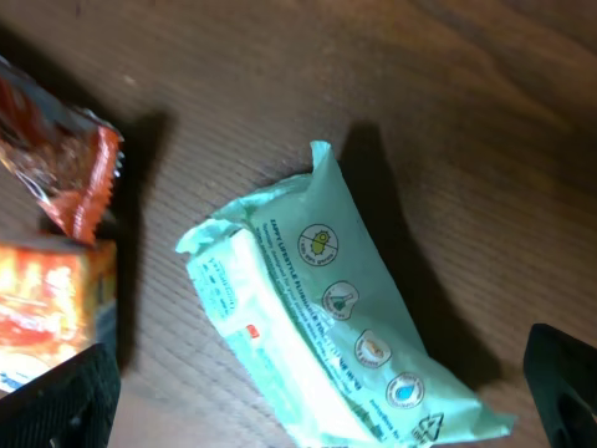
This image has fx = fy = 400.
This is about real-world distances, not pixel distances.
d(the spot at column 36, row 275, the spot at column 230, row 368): 89 mm
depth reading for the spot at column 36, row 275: 165 mm
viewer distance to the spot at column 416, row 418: 130 mm
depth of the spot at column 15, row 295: 169 mm
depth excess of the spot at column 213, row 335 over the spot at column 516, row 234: 41 mm
